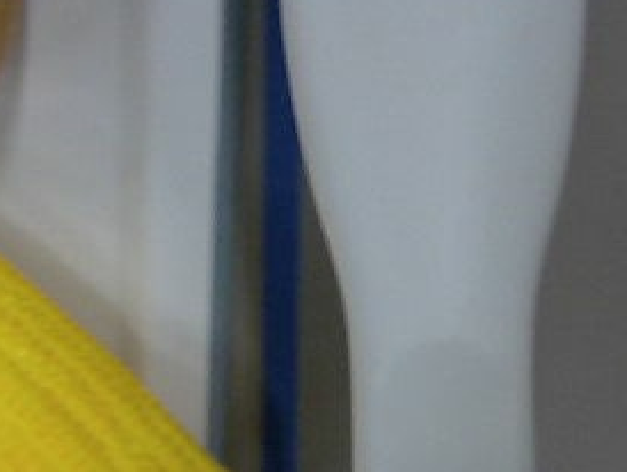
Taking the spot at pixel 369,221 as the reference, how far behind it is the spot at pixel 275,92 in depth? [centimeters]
14.3cm
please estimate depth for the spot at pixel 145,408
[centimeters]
26.9cm
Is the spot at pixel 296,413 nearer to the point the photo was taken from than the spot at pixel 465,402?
no
